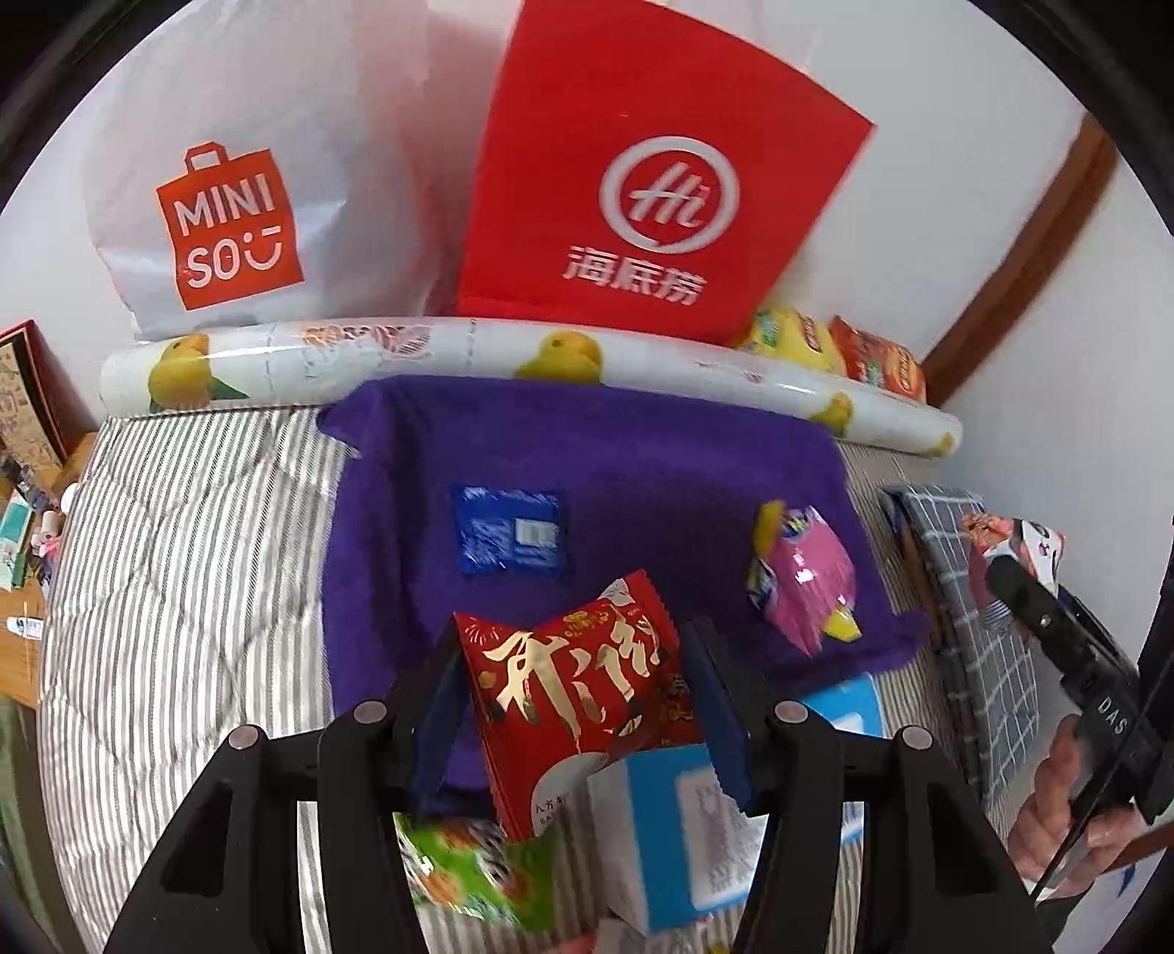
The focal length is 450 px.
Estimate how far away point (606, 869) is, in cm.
16.2
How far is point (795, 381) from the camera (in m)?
0.319
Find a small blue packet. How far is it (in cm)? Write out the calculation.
Location: (510, 539)
Opposite edges: (455, 531), (562, 532)
Apparent span = √((562 - 455)² + (532 - 531)²) = 107 px
Physical span ≈ 5.6 cm
Depth = focal length × physical span / apparent span = 450 × 5.6 / 107 = 23.6 cm
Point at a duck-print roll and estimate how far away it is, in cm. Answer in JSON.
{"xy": [513, 359], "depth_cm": 25.1}
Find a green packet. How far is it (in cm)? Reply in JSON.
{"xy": [470, 872], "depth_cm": 12.1}
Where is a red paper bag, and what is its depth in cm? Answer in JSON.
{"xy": [653, 184], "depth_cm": 20.9}
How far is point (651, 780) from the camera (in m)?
0.147
